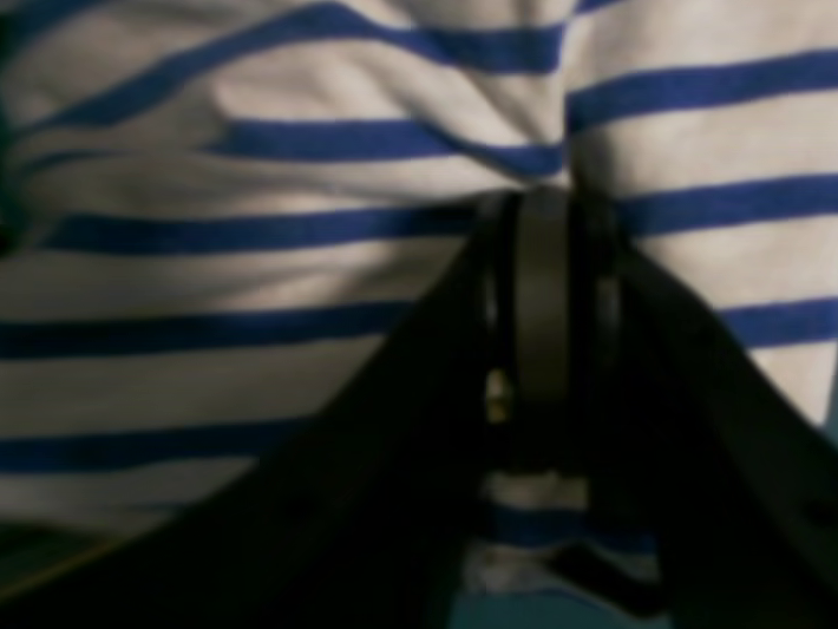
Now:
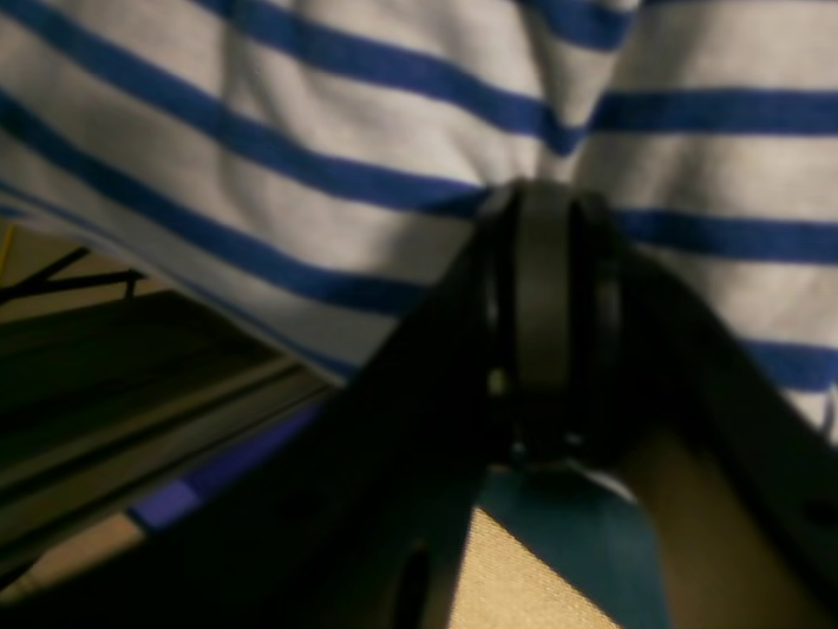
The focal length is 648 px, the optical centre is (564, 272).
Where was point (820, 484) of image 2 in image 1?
on the gripper
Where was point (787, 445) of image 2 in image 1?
on the gripper
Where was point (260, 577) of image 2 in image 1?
on the gripper
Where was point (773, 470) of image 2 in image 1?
on the gripper
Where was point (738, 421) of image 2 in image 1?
on the gripper
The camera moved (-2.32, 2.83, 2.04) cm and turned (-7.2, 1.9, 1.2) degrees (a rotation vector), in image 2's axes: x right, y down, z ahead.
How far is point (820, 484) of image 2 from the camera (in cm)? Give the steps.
Same point in image 1: it moves with the camera, so can't triangulate
Depth ≈ 6.0 cm
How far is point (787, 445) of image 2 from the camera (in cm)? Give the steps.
Same point in image 1: it moves with the camera, so can't triangulate
Depth ≈ 6.5 cm
